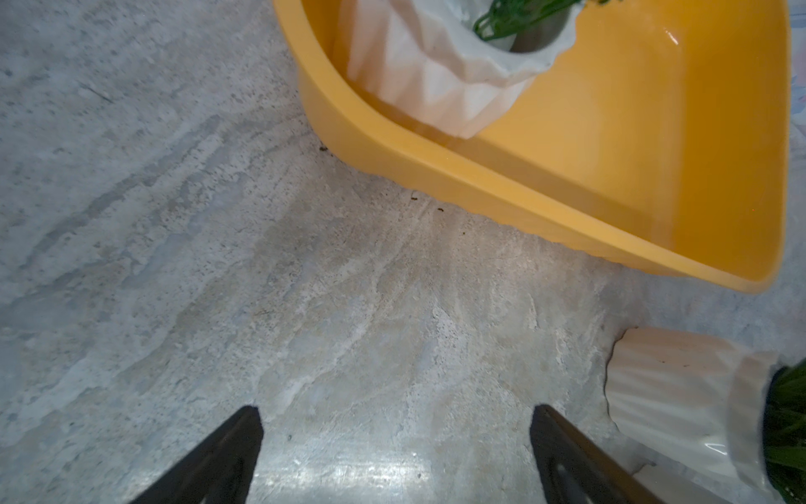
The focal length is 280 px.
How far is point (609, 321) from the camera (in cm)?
23.7
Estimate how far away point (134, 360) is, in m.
0.119
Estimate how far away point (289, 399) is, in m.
0.142
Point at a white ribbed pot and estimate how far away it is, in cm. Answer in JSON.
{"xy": [686, 385], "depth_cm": 19.2}
